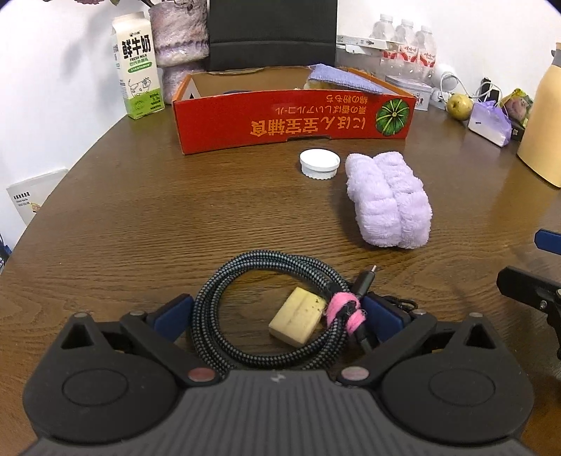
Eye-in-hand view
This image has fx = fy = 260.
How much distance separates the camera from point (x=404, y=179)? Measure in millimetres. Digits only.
176
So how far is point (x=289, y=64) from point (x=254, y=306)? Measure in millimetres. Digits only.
488
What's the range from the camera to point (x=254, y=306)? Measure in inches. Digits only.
6.1
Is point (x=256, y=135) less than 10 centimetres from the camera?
no
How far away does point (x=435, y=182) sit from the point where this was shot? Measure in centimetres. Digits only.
26.5
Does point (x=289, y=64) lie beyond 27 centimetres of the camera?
yes
